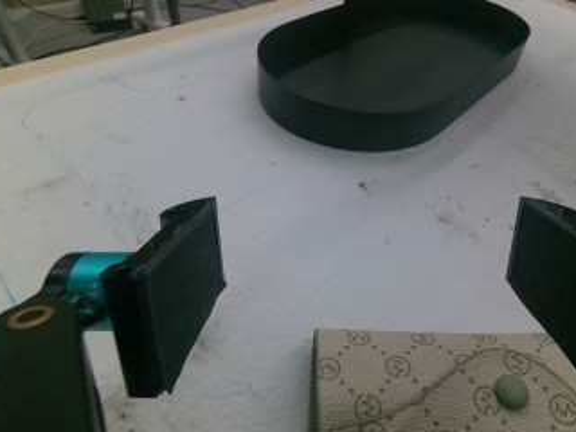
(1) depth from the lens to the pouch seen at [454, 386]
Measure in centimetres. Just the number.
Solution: 12.6
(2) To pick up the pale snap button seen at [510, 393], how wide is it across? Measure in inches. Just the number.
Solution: 0.4
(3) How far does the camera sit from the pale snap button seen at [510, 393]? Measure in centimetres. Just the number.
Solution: 12.4
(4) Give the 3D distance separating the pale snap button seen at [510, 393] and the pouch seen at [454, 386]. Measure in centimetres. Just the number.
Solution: 1.8
